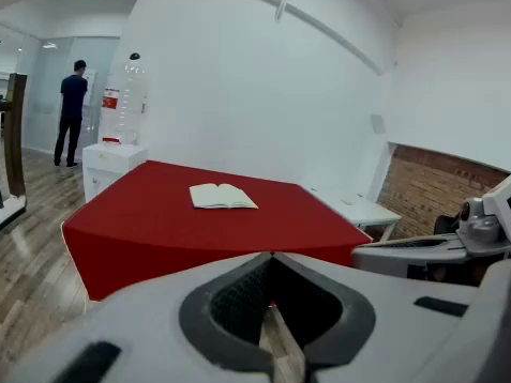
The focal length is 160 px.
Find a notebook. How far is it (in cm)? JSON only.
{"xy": [223, 197], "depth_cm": 72.2}
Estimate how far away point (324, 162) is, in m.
1.465
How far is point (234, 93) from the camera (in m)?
1.035
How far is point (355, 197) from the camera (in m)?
1.529
